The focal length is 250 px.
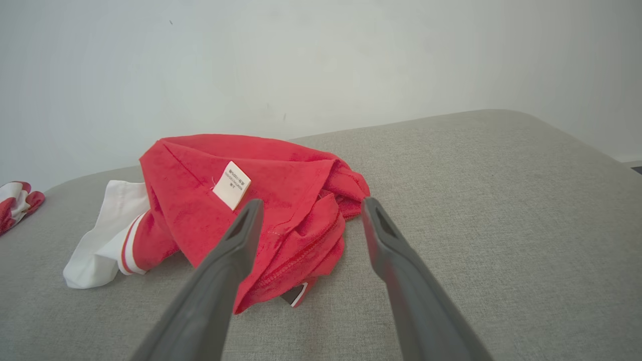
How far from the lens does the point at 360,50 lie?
539mm

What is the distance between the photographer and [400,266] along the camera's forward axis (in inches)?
2.99

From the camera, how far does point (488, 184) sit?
26.9 cm

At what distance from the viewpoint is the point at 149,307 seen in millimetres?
222

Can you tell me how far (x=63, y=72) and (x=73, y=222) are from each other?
51.4cm

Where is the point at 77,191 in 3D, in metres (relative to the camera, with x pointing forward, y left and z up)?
(0.468, 0.485, 0.016)

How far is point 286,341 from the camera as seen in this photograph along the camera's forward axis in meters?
0.183

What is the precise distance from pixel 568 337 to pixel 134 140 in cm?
91.4

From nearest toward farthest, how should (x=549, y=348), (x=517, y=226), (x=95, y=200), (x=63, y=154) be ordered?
(x=549, y=348)
(x=517, y=226)
(x=95, y=200)
(x=63, y=154)

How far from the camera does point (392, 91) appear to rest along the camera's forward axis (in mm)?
581

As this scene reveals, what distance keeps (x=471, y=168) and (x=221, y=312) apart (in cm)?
31.7

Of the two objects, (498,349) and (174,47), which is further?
(174,47)

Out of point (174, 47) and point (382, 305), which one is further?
point (174, 47)

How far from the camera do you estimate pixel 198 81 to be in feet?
1.937

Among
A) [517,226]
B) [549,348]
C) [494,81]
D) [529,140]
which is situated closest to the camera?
[549,348]

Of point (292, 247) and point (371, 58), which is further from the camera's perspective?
point (371, 58)

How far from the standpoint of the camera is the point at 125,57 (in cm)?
56.5

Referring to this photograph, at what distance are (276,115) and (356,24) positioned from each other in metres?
0.270

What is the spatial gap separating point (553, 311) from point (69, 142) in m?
1.089

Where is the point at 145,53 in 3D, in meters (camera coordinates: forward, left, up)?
(0.559, 0.415, 0.343)

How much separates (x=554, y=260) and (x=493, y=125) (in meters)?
0.278

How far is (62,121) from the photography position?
0.662 meters

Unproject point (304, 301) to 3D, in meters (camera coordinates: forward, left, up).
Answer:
(0.203, 0.015, -0.084)
